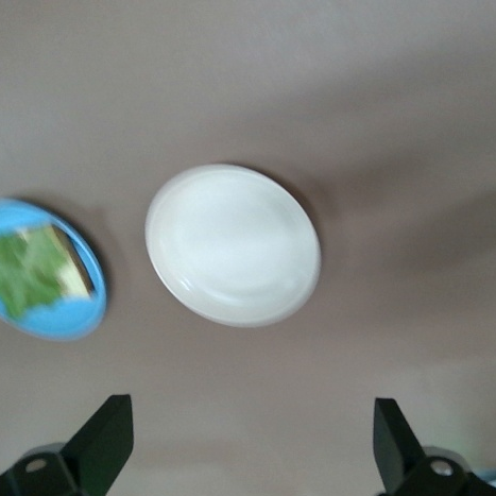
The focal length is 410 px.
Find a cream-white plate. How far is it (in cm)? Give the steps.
Position in the image: (233, 243)
Edges: (168, 181), (297, 310)
Span in the image = √((297 − 168)² + (310 − 181)²) = 182 px
Real span ≈ 20.9 cm
Depth = focal length × real span ÷ span in the image = 410 × 20.9 ÷ 182 = 47.1 cm
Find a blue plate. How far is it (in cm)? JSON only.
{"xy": [67, 319], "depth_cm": 56.1}
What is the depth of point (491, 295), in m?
0.473
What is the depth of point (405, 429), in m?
0.123
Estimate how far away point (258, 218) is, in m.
0.463
